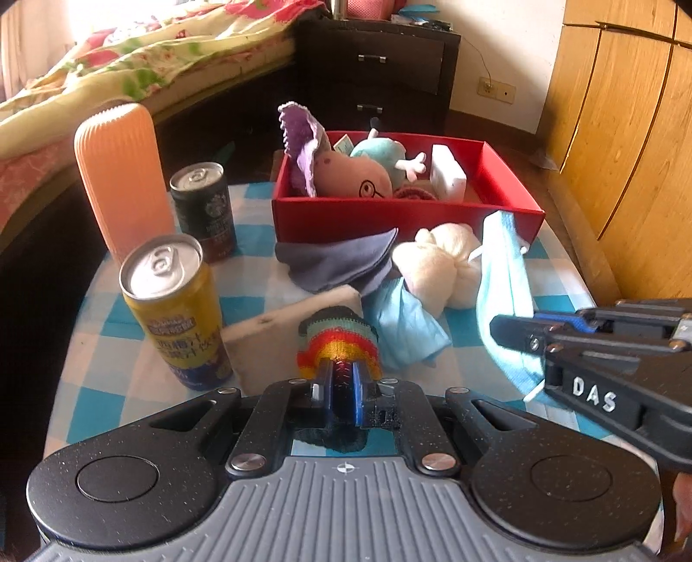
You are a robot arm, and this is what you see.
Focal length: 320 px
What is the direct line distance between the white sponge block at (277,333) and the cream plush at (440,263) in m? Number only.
0.137
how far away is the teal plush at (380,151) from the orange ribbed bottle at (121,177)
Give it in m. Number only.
0.268
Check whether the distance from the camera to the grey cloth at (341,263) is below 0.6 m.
Yes
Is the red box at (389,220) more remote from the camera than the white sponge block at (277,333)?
Yes
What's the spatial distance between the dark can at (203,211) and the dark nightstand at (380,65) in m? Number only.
0.901
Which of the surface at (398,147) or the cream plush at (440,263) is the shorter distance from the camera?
cream plush at (440,263)
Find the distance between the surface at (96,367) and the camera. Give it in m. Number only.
0.215
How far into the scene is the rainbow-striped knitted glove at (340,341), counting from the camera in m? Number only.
0.156
